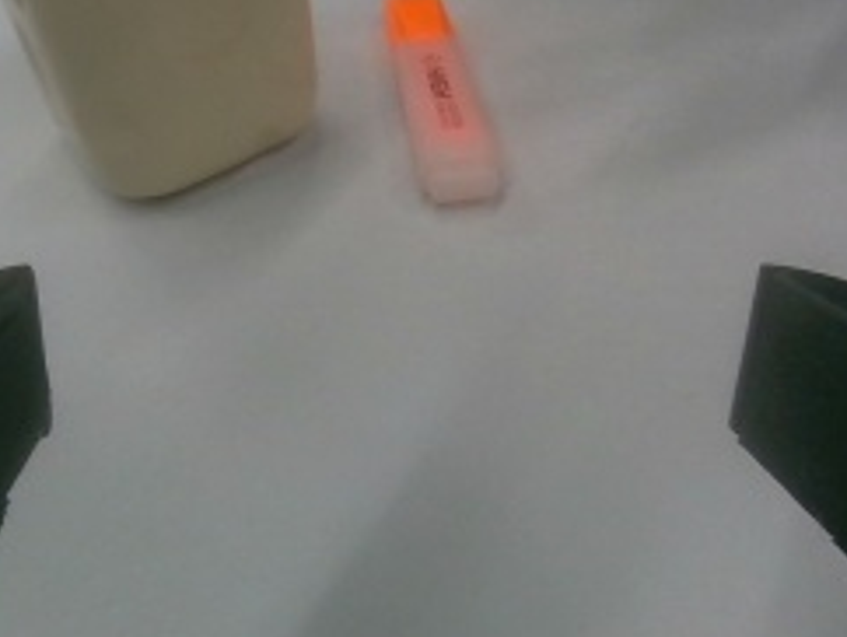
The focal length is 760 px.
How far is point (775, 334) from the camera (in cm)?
8.4
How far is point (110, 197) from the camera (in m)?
0.253
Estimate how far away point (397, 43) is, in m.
0.285
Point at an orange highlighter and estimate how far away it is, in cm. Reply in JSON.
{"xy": [456, 159], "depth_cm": 22.9}
